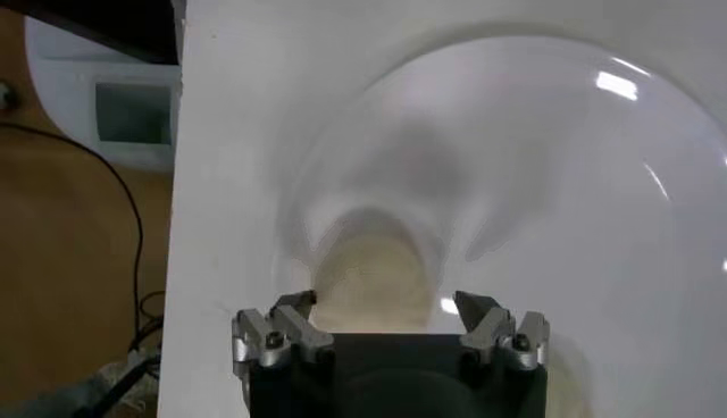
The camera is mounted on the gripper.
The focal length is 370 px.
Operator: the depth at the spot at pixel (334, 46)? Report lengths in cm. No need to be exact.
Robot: 27 cm
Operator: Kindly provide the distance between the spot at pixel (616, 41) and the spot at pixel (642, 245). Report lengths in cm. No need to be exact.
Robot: 14 cm
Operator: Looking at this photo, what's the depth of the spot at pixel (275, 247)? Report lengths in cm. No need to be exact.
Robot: 25 cm
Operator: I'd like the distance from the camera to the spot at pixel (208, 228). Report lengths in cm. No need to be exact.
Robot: 27 cm
